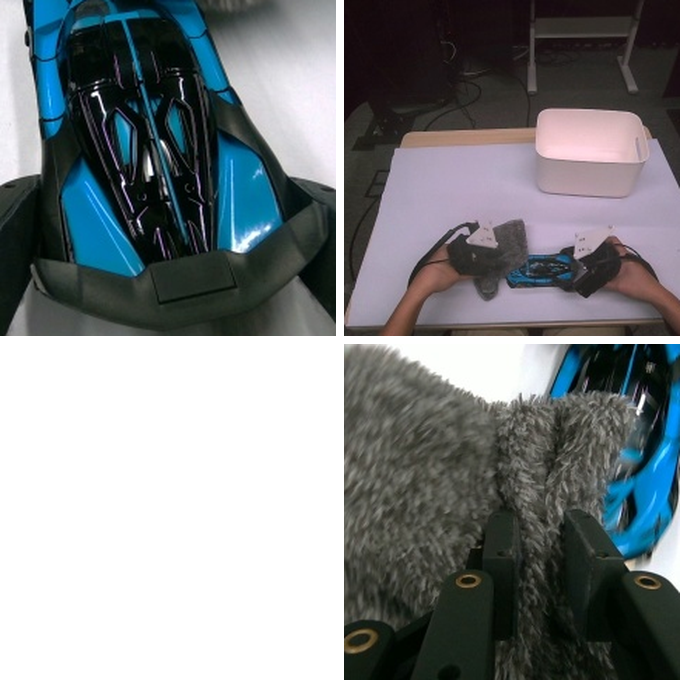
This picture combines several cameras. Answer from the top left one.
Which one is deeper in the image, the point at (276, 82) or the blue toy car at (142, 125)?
The point at (276, 82).

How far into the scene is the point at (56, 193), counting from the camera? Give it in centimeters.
7.3 cm.

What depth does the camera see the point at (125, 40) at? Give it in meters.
0.091 m.

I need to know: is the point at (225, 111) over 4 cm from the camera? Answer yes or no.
Yes.

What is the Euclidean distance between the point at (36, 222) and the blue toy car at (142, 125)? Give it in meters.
0.034 m.

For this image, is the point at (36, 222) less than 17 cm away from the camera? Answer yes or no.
Yes.

